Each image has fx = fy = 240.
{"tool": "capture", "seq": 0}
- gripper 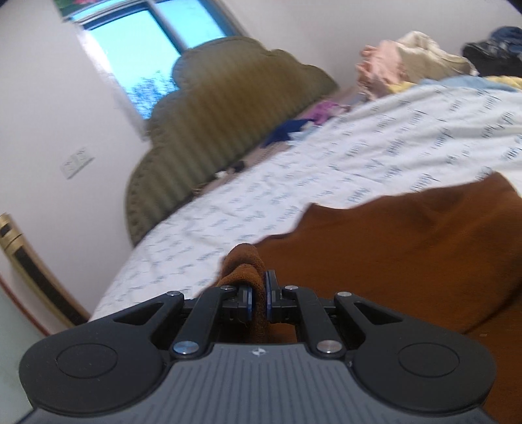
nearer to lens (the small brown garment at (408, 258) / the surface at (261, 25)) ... The small brown garment at (408, 258)
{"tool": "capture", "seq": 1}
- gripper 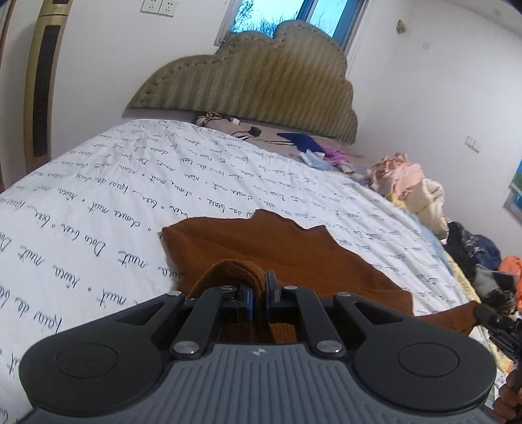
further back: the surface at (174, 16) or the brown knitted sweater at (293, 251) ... The surface at (174, 16)
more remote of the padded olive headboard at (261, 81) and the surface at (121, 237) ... The padded olive headboard at (261, 81)
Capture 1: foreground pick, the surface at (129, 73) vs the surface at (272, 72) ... The surface at (129, 73)
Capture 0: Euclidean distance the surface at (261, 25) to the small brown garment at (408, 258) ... 84.5 inches
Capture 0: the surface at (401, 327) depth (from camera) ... 2.4 inches
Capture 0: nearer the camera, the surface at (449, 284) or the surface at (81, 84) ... The surface at (449, 284)
